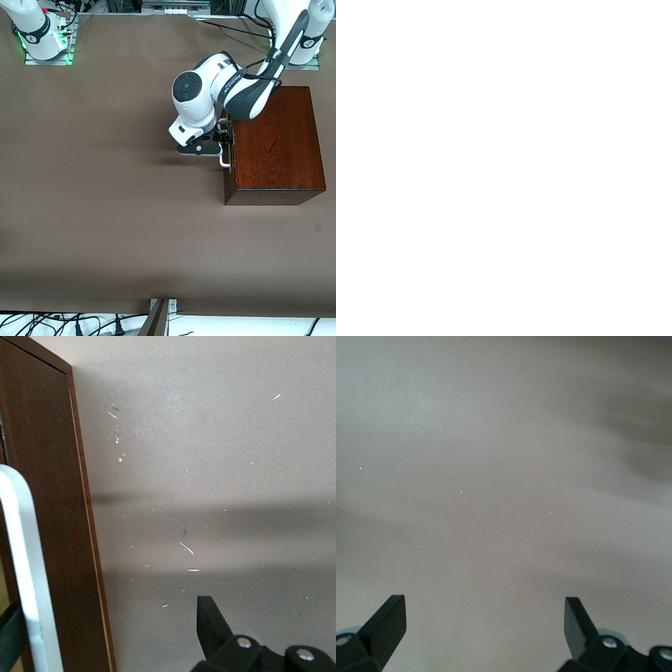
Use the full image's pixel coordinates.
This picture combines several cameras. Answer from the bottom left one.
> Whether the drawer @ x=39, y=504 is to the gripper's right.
No.
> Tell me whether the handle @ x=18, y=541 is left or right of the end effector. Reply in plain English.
With the gripper as reference, the handle @ x=18, y=541 sits to the left.
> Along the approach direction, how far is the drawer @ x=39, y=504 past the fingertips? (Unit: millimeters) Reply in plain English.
In the gripper's forward direction, the gap from the tips to the drawer @ x=39, y=504 measures 33 mm.
